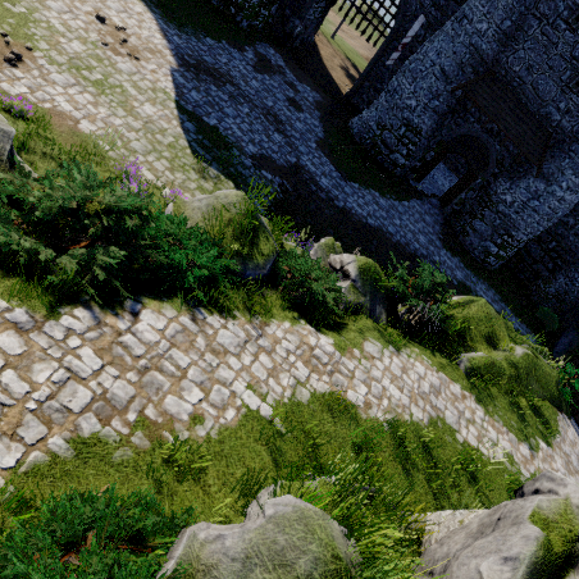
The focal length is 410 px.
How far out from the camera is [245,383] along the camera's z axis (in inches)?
270

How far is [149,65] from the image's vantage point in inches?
620

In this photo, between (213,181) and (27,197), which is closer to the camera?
(27,197)

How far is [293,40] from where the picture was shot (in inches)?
1084

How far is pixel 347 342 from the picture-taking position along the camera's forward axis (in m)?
9.40

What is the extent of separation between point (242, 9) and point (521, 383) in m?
23.1

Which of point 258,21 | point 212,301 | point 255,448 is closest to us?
point 255,448

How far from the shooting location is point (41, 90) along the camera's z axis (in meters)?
12.0

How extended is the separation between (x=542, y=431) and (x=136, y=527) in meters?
12.6

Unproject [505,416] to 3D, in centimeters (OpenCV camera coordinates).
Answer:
(626, 371, 1133)

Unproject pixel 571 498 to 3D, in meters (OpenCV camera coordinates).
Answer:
(3.22, 2.39, 4.33)

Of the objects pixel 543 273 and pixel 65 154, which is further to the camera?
pixel 543 273

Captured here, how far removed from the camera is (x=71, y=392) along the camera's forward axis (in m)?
5.05

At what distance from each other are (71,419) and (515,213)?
24.2 m

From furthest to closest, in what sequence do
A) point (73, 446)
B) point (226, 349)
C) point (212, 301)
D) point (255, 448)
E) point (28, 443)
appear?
point (212, 301) → point (226, 349) → point (255, 448) → point (73, 446) → point (28, 443)

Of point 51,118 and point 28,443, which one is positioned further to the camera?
point 51,118

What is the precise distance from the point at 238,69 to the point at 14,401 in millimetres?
19758

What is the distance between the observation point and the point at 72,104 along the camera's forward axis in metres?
12.3

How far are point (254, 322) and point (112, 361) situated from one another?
306 centimetres

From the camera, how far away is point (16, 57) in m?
12.1

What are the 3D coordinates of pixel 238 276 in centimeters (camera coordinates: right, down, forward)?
(-105, -24, 878)

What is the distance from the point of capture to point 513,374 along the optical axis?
12497 millimetres

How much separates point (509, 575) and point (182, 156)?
43.9 ft
